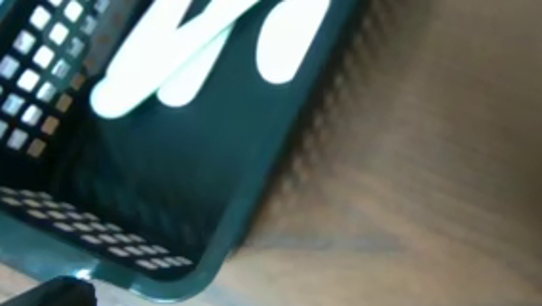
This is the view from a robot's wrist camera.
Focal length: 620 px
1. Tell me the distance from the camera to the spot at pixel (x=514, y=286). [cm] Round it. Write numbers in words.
twenty-nine centimetres
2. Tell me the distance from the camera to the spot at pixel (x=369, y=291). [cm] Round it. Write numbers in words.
thirty centimetres
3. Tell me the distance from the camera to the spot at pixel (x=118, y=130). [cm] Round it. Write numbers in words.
thirty-three centimetres
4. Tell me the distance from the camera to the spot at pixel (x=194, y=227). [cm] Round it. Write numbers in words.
thirty-two centimetres
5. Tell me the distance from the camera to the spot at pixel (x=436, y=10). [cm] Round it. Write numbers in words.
thirty-three centimetres
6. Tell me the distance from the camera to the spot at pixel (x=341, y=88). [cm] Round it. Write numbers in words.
thirty-three centimetres
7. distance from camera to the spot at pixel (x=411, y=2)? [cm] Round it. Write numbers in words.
thirty-three centimetres
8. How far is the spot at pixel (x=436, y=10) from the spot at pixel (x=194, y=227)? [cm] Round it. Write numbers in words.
seventeen centimetres
